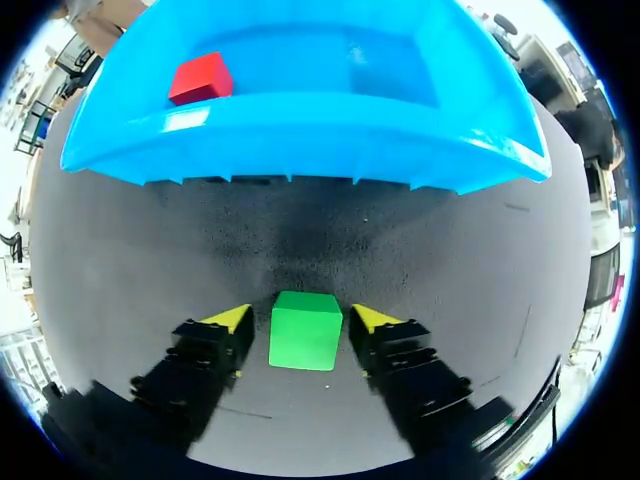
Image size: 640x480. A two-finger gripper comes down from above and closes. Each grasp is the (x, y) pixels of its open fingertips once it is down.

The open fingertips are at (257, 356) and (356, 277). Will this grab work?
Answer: Yes

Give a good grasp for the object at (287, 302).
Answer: [[255, 317], [355, 324]]

